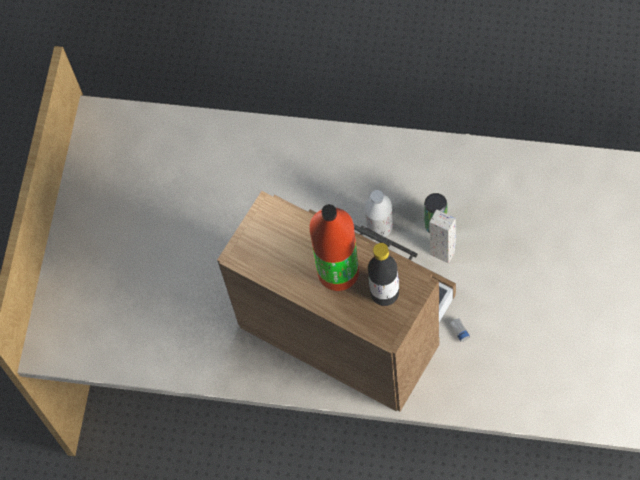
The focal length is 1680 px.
The straight-line distance between the bottle at (379, 213) and the battery at (460, 330) is 0.33 m.
The distance between the lens and the battery at (460, 330) is 3.87 m.
Looking at the bottle at (379, 213) and the surface at (384, 434), the one further back is the surface at (384, 434).
The camera is separated from the surface at (374, 408) by 3.83 m.
Between the surface at (362, 244) and the surface at (265, 431), the more distant from the lens is the surface at (265, 431).
The surface at (461, 353) lies at roughly 3.87 m from the camera.
